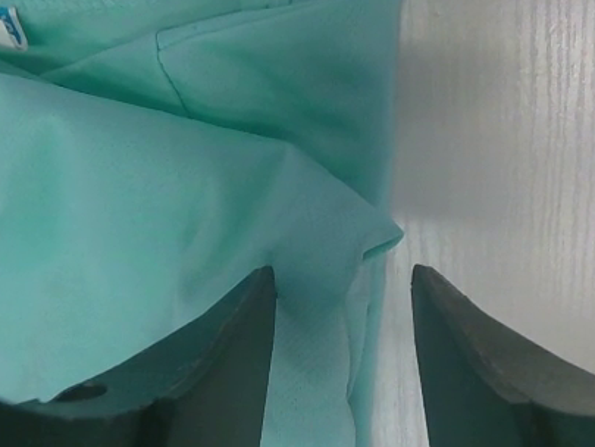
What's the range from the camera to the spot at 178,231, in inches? roughly 7.1 inches
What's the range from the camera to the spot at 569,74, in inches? roughly 6.4 inches
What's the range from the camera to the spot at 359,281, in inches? roughly 6.5 inches
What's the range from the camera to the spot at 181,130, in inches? roughly 6.8 inches
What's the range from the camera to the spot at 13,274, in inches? roughly 8.4 inches
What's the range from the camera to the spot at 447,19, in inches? roughly 6.5 inches
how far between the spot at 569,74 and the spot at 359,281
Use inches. roughly 3.4 inches
